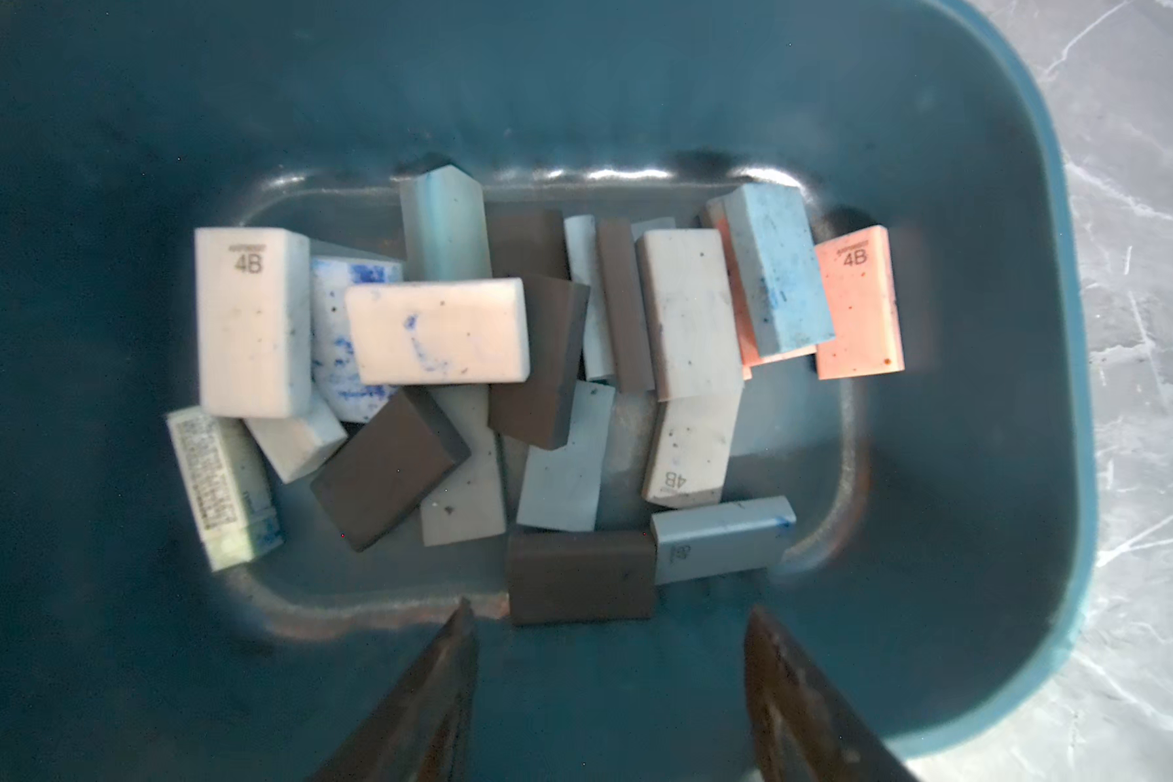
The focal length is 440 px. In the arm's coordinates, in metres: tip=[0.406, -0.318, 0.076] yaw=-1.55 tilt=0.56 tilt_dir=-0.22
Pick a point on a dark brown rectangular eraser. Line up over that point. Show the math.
Dark brown rectangular eraser: pixel (578, 574)
Spot straight below the gripper: (596, 572)
Offset right in the image ≈ -0.005 m
Offset up in the image ≈ -0.001 m
Image right, in the arm's axes = (cos(yaw), sin(yaw)) = (cos(-1.55), sin(-1.55)) = (0.021, -1.000)
Image up, in the arm's axes = (-sin(yaw), cos(yaw)) = (1.000, 0.021)
Move = offset right × image right + offset up × image up = -0.005 × (0.021, -1.000) + (-0.001) × (1.000, 0.021) = (-0.001, 0.005) m
New position = tip + move = (0.406, -0.318) + (-0.001, 0.005) = (0.405, -0.313) m
Length of the move = √((-0.001)² + 0.005²) = 0.005 m
Lined up before the move (within 0.02 m)? 0.005 < 0.02, so yes
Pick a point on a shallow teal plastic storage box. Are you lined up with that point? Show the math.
Shallow teal plastic storage box: pixel (986, 472)
Spot straight below the gripper: (596, 572)
Offset right in the image ≈ 0.104 m
Offset up in the image ≈ 0.028 m
Image right, in the arm's axes = (cos(yaw), sin(yaw)) = (cos(-1.55), sin(-1.55)) = (0.021, -1.000)
Image up, in the arm's axes = (-sin(yaw), cos(yaw)) = (1.000, 0.021)
Move = offset right × image right + offset up × image up = 0.104 × (0.021, -1.000) + 0.028 × (1.000, 0.021) = (0.030, -0.103) m
New position = tip + move = (0.406, -0.318) + (0.030, -0.103) = (0.436, -0.421) m
Length of the move = √(0.030² + (-0.103)²) = 0.107 m
Lined up (within 0.02 m)? 0.107 ≥ 0.02, so no
